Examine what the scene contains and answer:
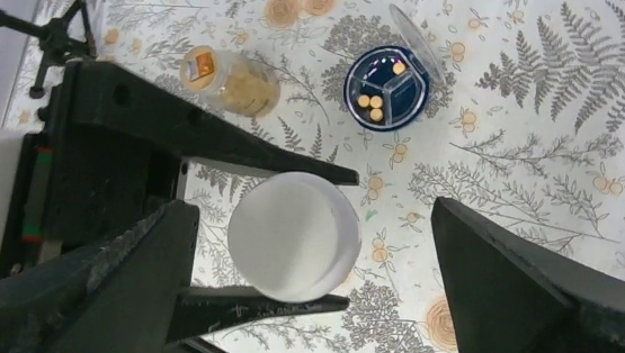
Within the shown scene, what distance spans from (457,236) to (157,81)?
476mm

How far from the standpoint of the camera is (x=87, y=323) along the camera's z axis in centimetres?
8.6

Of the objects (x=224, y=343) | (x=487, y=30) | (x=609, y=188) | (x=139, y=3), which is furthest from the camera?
(x=139, y=3)

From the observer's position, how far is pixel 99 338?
0.091 meters

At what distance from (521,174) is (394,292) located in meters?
0.139

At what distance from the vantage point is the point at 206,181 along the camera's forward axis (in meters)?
0.498

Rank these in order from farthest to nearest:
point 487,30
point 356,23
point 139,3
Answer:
point 139,3, point 356,23, point 487,30

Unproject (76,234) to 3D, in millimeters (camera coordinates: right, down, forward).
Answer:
(-80, 19, 164)

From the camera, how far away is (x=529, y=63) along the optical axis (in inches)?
14.80

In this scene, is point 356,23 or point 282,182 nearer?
point 282,182

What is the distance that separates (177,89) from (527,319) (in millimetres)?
489

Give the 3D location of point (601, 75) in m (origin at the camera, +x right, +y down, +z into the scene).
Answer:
(0.214, -0.075, 0.354)

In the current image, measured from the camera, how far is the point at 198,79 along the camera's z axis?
39.2cm

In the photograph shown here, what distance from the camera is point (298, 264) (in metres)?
0.163

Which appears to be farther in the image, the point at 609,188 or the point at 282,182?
the point at 609,188

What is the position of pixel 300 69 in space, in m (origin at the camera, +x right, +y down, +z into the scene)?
(-0.012, -0.103, 0.461)

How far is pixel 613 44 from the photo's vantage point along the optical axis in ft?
1.156

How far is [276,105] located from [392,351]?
24.3cm

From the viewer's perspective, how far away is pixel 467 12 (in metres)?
0.399

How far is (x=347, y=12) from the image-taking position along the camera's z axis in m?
0.445

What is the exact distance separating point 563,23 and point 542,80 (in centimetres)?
4.7

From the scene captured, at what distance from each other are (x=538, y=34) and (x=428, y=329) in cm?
24.9

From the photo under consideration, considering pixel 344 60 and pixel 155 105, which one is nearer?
pixel 155 105
